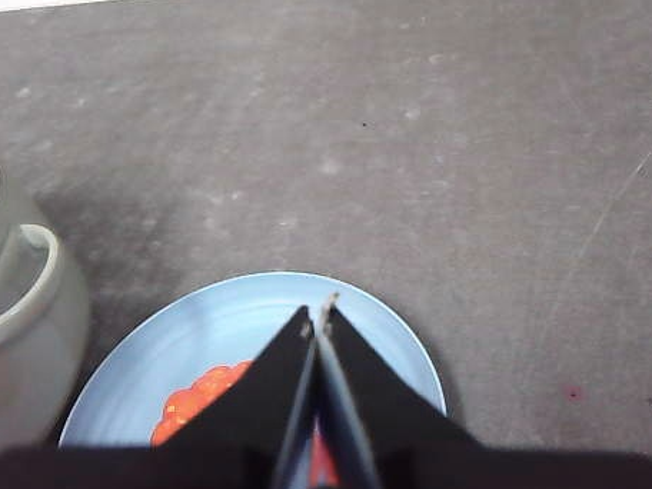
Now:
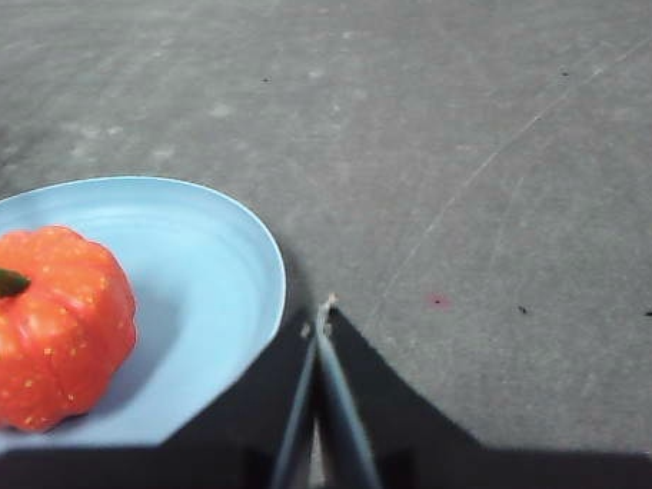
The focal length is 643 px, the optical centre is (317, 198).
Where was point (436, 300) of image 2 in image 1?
[572, 393]
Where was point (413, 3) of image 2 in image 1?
[495, 11]
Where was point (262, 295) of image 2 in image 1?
hidden
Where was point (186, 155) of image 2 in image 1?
[310, 224]
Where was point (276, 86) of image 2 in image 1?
[377, 132]
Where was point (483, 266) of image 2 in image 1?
[610, 353]
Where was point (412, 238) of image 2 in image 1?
[539, 320]
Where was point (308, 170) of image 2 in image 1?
[427, 240]
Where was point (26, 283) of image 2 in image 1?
hidden
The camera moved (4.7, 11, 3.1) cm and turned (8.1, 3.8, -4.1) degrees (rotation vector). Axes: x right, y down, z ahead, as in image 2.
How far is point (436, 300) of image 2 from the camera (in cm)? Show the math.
Match in image 1: (572, 393)
Lens distortion: small
Corrected for the turn = (572, 393) rotated by (-8.1, -3.8, 4.1) degrees = (518, 509)
Parallax in y = 509 - 300 = 209 px
Pixels from centre = 509 - 198 = 311 px
Depth = (focal length × move down - pixels from centre × move ahead) / parallax = (643 × 11 - 311 × 3.1) / 209 = (7073 - 964.1) / 209 = 6108.9 / 209 = 29.2 cm
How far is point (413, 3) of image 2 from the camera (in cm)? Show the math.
Match in image 1: (495, 11)
Lens distortion: small
Corrected for the turn = (495, 11) rotated by (-8.1, -3.8, 4.1) degrees = (455, 119)
Parallax in y = 119 - 3 = 116 px
Pixels from centre = 119 - 198 = -79 px
Depth = (focal length × move down - pixels from centre × move ahead) / parallax = (643 × 11 - (-79) × 3.1) / 116 = (7073 - (-244.9)) / 116 = 7317.9 / 116 = 63.1 cm
